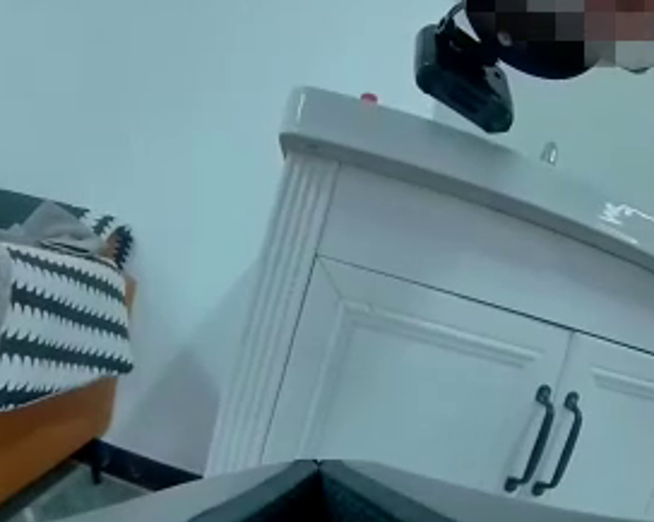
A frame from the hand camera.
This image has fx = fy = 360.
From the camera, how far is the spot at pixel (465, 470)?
~33.0 cm.
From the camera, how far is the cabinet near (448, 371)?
~33.0 cm.
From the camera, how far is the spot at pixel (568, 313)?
~33.9 cm.
